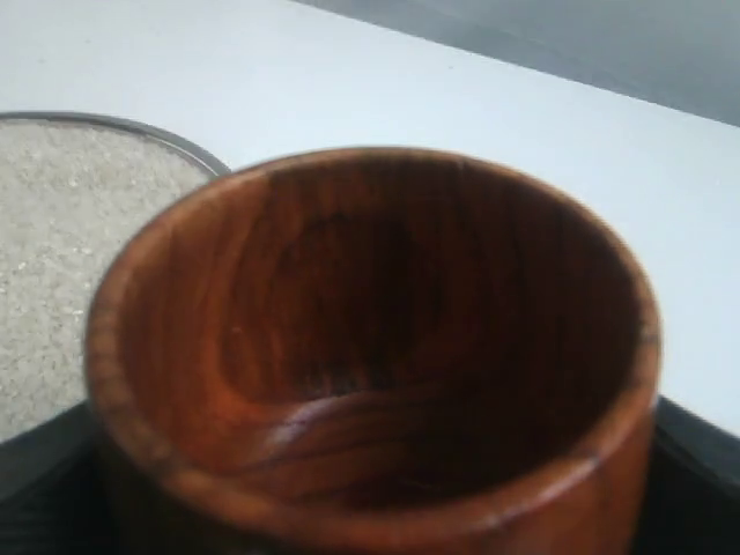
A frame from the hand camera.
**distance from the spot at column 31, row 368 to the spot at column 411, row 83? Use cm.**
31.1 cm

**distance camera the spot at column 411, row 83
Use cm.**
42.1 cm

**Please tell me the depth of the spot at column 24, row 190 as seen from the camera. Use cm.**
26.0 cm

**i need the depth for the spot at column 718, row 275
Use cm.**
30.2 cm

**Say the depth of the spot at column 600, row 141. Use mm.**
382 mm

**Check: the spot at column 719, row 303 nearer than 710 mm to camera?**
yep

